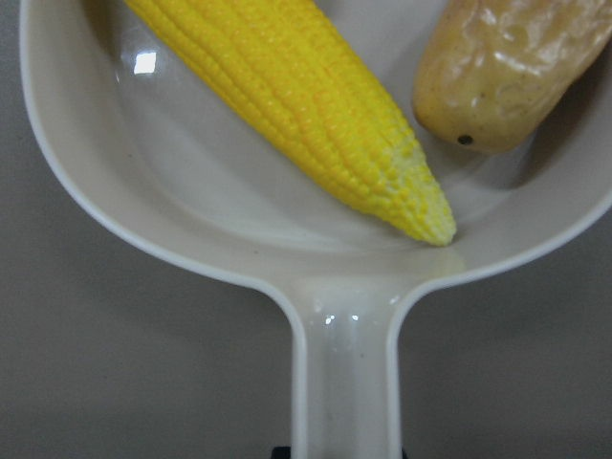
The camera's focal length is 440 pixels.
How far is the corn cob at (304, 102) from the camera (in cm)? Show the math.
Real span: about 4.5 cm
Endpoints: (269, 140), (353, 53)
Span in the image = sqrt((353 - 269)^2 + (140 - 53)^2) = 121 px
Distance from the camera = focal length * real span / span in the image = 440 * 4.5 / 121 = 16.4 cm
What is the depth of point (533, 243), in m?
0.149
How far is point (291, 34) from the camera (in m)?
0.159
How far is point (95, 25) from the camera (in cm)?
18.8
